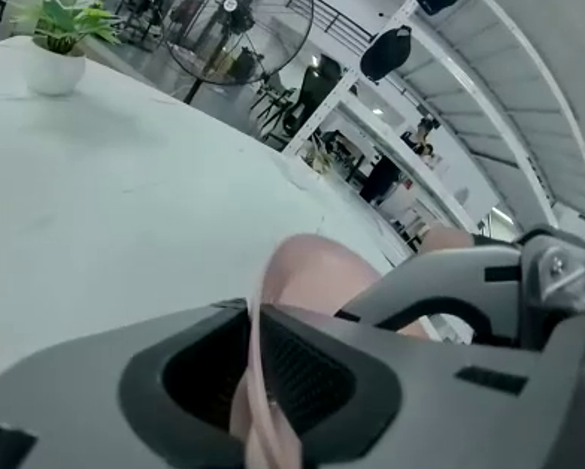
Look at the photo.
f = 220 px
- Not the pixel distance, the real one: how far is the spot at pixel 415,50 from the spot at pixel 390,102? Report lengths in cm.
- Around 370.0 cm, point to point.
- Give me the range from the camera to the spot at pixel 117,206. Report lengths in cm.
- 11.7 cm.
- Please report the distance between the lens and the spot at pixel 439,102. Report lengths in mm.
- Close to 1144 mm.
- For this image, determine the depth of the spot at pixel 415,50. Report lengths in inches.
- That's 30.8 in.
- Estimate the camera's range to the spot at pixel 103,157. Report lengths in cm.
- Approximately 12.7 cm.
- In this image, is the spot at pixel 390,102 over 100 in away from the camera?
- Yes.
